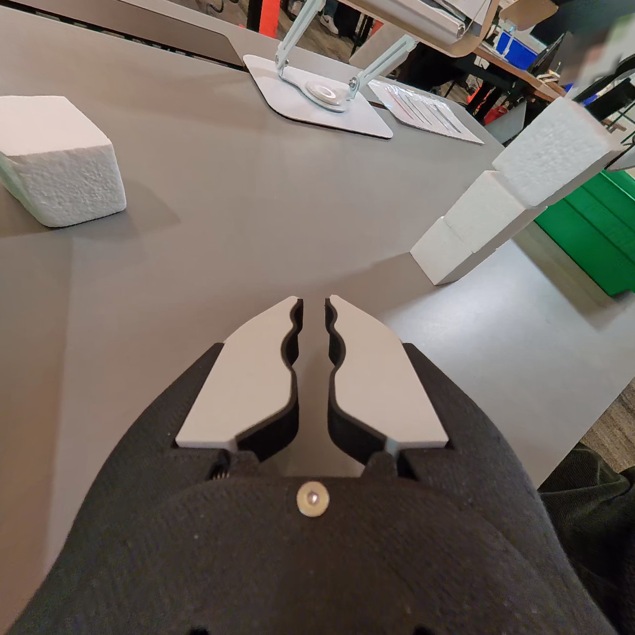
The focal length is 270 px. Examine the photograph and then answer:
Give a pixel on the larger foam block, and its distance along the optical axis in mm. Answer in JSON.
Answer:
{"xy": [58, 165], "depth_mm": 144}

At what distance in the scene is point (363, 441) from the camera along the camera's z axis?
68 millimetres

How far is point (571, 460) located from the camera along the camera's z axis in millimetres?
292

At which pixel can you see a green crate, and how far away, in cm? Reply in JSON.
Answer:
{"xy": [598, 233], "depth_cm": 42.8}

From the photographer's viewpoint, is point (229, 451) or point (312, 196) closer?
point (229, 451)

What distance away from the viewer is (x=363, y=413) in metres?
0.07

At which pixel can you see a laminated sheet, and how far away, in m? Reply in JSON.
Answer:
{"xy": [426, 109], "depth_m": 0.624}

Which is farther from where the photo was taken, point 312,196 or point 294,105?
point 294,105

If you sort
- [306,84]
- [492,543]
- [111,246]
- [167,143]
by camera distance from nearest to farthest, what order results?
[492,543], [111,246], [167,143], [306,84]

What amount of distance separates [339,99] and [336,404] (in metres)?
0.51

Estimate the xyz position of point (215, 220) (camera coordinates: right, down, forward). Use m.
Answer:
(-0.085, -0.081, 0.220)

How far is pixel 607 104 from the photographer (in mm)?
2334

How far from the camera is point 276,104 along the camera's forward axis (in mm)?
358

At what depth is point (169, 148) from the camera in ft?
0.80

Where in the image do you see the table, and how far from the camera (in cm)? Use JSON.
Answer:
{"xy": [240, 206], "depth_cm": 24.0}

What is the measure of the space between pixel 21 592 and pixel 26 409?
0.221ft

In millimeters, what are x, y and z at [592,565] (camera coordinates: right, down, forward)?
(212, 191, 205)

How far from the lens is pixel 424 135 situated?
1.729 feet

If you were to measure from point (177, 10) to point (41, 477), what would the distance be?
2.049 feet

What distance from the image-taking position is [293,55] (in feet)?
1.61

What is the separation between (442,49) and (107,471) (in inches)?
20.97
